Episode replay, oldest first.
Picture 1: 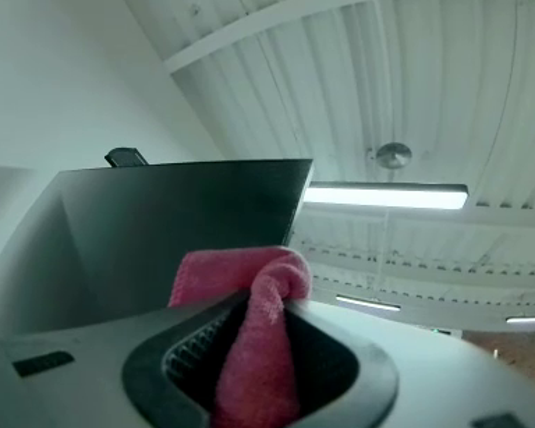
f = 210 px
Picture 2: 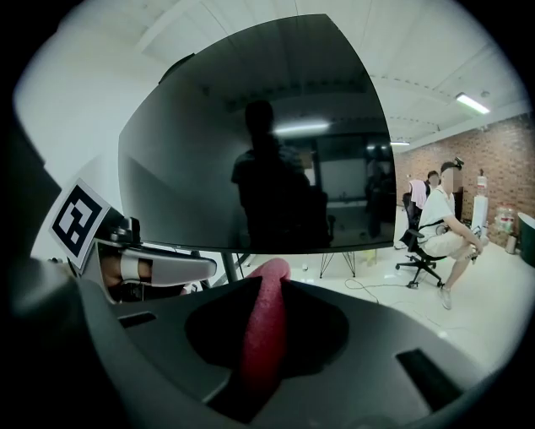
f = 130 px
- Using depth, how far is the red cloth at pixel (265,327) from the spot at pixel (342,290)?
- approx 1560 mm
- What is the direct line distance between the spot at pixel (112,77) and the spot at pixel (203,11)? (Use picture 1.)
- About 717 mm.
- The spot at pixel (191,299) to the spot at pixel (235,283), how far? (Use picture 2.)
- 34 mm or so.
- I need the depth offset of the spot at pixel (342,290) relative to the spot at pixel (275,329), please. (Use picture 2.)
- 1086 mm farther.
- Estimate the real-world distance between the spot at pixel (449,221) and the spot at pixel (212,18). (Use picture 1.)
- Approximately 2387 mm.
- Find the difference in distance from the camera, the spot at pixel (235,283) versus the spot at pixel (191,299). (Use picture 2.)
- By about 28 mm.
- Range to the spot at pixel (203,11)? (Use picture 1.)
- Maybe 952 mm.
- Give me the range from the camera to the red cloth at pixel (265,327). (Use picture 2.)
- The camera is 73 mm from the red cloth at pixel (265,327).
